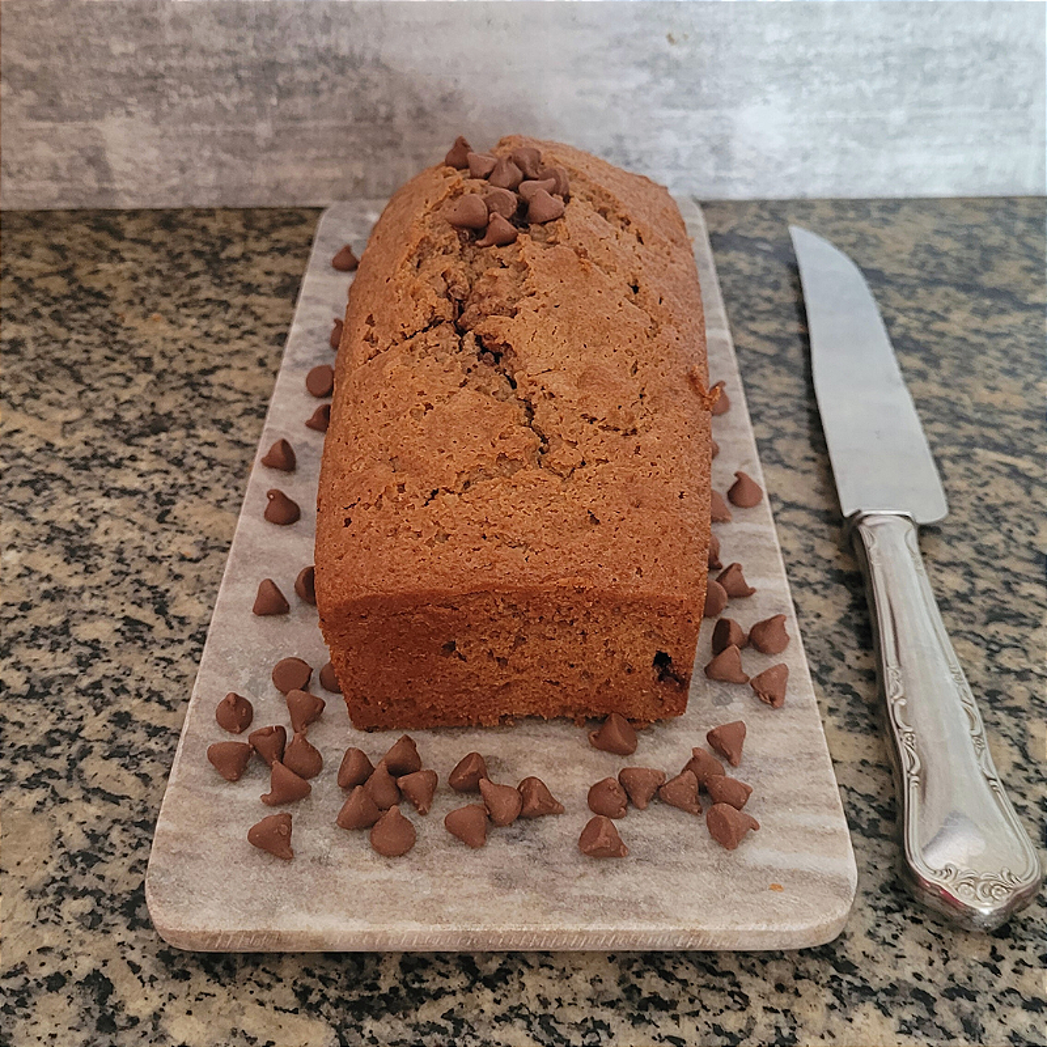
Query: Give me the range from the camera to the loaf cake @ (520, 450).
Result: Roughly 51.1cm.
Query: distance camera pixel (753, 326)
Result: Roughly 69.5cm.
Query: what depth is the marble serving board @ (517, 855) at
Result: Roughly 48.5cm.
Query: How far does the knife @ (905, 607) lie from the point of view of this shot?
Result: Roughly 53.8cm.
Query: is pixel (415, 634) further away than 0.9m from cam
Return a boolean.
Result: False
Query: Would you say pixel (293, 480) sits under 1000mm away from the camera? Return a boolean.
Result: True
